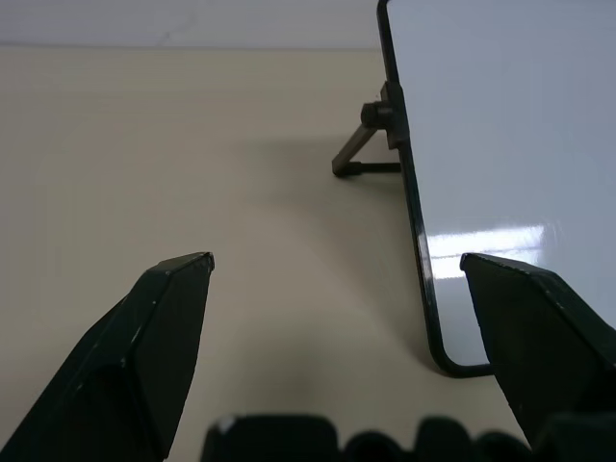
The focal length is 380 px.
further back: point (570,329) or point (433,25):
Point (433,25).
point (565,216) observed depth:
17.3 cm.
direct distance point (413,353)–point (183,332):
12.9 cm.
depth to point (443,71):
18.5 cm.
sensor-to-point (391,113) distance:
17.6 cm.
